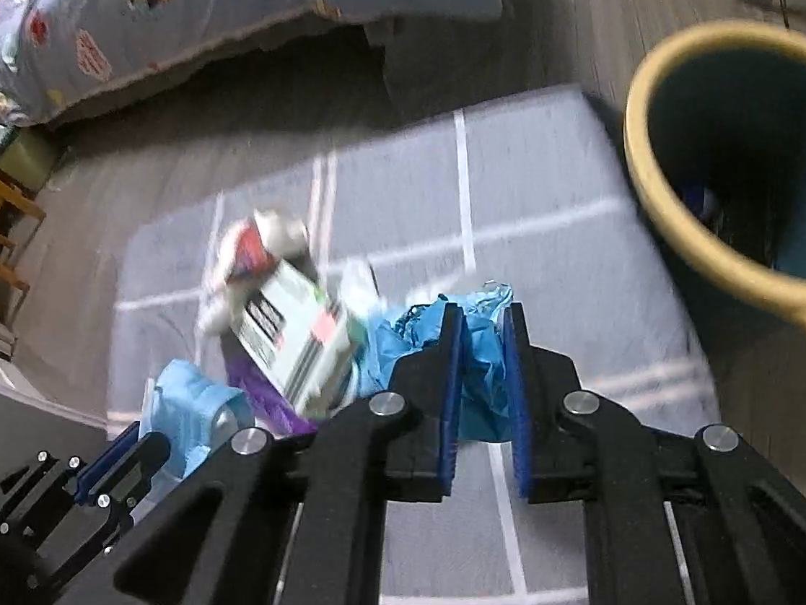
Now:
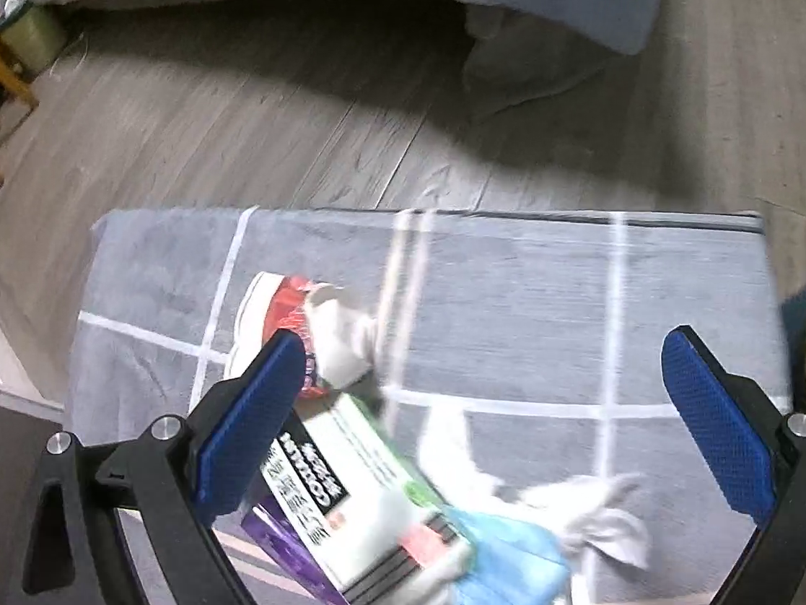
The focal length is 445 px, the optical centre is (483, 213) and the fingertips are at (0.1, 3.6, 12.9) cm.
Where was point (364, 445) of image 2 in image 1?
[292, 284]
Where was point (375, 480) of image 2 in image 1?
[298, 301]
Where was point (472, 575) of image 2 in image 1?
[364, 348]
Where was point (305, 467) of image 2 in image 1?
[262, 317]
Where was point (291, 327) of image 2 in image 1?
[251, 244]
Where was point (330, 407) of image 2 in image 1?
[275, 273]
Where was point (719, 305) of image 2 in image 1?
[546, 144]
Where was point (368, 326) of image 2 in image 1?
[301, 229]
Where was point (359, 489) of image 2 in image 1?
[289, 312]
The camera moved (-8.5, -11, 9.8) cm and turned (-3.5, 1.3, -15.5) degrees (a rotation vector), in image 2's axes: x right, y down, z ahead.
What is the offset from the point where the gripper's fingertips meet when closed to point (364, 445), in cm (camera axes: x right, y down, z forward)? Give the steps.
Same point in image 1: (292, 284)
Lens distortion: too large to triangulate
Depth ≈ 17.6 cm
Right of the camera ≈ -5.3 cm
Down from the camera ≈ 10.4 cm
From the fingertips = (right, down, depth) − fingertips = (-5.3, 10.4, 17.6) − (0.1, 3.6, 12.9) = (-5.4, 6.8, 4.7) cm
Between the fingers? no
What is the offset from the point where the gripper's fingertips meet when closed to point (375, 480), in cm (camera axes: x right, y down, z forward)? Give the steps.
Same point in image 1: (298, 301)
Lens distortion: too large to triangulate
Depth ≈ 16.5 cm
Right of the camera ≈ -4.7 cm
Down from the camera ≈ 11.7 cm
From the fingertips = (right, down, depth) − fingertips = (-4.7, 11.7, 16.5) − (0.1, 3.6, 12.9) = (-4.8, 8.1, 3.6) cm
Between the fingers? no
